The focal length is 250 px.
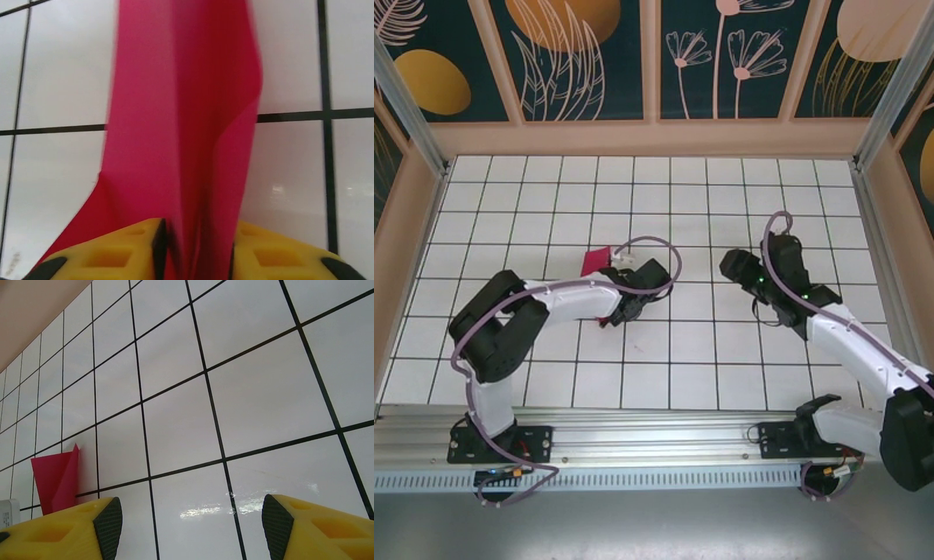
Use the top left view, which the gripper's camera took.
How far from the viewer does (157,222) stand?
85 millimetres

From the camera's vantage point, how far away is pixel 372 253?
92mm

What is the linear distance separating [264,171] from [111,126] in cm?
8.5

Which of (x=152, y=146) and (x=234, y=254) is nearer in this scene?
(x=234, y=254)

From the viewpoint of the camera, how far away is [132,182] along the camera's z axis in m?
0.132

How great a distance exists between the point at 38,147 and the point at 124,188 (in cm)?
8.0

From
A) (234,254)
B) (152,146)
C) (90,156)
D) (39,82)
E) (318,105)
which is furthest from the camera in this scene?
(39,82)

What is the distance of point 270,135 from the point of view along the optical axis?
11.1 centimetres

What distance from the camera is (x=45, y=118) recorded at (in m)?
0.173

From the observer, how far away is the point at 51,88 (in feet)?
0.571

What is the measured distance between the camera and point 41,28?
18.7cm

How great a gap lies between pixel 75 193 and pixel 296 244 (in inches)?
5.05

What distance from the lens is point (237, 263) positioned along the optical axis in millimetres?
63

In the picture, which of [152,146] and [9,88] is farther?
[9,88]

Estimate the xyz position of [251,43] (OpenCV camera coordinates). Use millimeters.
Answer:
(30, -44, 115)

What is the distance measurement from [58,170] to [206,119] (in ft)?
0.351

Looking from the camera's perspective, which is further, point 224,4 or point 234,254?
point 224,4

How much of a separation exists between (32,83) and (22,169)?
62 millimetres

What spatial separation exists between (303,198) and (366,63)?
2.36 inches

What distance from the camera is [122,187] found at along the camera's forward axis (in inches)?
5.31

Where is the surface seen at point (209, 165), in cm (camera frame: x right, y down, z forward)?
(1.0, 1.1, 10.9)

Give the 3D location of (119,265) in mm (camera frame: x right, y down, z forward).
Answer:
(-19, 35, 71)

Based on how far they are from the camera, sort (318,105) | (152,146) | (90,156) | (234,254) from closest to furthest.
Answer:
(234,254), (318,105), (152,146), (90,156)
